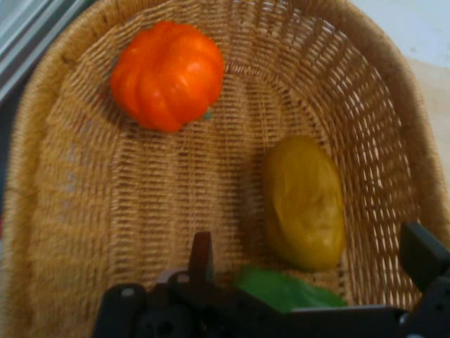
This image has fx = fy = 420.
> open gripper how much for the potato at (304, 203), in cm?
5.0 cm
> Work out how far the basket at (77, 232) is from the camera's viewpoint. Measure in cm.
29.4 cm
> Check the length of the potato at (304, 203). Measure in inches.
3.5 in
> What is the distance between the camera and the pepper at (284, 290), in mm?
245 mm
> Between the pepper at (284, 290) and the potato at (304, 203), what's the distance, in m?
0.055 m
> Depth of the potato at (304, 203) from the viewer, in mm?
268 mm
